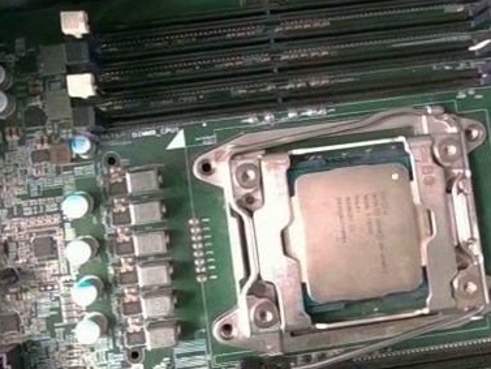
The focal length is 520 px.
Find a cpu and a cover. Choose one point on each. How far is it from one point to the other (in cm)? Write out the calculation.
Cpu: at (356, 230), depth ≈ 16.9 cm
Cover: at (456, 219), depth ≈ 17.4 cm
Offset across the image ≈ 3.5 cm
Depth offset = 17.4 - 16.9 = 0.5 cm
Straight-line distance = √(offset across the image² + depth offset²) = √(3.5² + 0.5²) = 3.5 cm
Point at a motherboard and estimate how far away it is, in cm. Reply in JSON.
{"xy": [4, 194], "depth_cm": 17.6}
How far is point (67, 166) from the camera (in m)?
0.176
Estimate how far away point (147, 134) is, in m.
0.178
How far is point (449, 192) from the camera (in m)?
0.174
